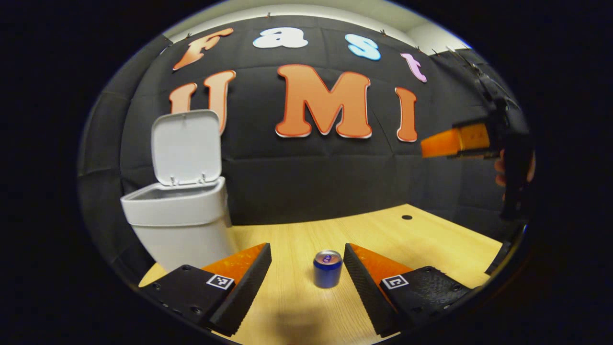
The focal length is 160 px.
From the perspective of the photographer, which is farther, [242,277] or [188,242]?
[188,242]

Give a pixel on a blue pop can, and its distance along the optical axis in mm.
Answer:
[327, 268], 260 mm

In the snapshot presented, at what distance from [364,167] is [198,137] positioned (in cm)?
60.5

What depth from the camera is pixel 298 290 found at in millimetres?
292

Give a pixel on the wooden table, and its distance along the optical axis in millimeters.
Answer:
[382, 235], 505 millimeters

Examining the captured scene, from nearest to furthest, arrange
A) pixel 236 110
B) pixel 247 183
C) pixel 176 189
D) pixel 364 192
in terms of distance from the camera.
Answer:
pixel 176 189, pixel 236 110, pixel 247 183, pixel 364 192

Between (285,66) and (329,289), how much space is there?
816 millimetres

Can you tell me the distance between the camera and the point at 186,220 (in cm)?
17.5

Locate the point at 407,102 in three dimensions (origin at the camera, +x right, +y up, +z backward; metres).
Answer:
(0.480, 0.392, -0.535)

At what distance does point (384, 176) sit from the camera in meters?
0.647

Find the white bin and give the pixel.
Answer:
(179,225)

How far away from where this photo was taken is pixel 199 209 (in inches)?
7.40

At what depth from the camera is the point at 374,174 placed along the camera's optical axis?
0.633 meters

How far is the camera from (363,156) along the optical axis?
59.5 centimetres

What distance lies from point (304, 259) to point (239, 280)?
1.399ft

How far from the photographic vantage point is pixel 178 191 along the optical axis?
0.311 m

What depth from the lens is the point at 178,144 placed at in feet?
0.968

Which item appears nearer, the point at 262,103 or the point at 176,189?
the point at 176,189

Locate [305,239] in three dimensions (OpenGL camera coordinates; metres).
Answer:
(-0.004, -0.282, -0.545)

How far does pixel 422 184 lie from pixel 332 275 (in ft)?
2.550
